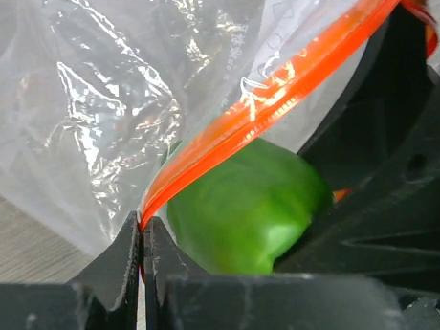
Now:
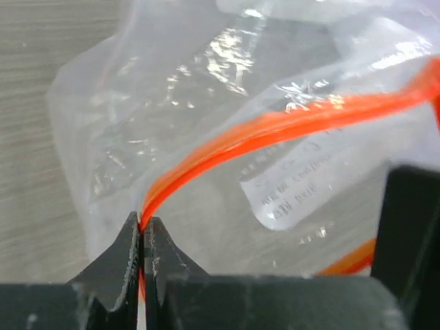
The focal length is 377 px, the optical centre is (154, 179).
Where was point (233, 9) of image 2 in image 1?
out of view
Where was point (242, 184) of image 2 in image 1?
hidden
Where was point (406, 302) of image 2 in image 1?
moved
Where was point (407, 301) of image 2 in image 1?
moved
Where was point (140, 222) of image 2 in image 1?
on the gripper
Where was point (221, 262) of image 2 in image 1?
hidden
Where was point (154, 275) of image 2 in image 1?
on the gripper
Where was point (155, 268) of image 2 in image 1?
on the gripper
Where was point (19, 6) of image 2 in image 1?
out of view
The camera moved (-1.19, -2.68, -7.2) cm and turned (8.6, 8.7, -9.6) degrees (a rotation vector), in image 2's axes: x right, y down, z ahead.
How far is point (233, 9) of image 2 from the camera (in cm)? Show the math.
Match in image 1: out of view, so can't triangulate
Estimated depth ≈ 55.5 cm
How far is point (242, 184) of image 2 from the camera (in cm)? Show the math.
Match in image 1: hidden, so can't triangulate
Estimated depth ≈ 49.2 cm
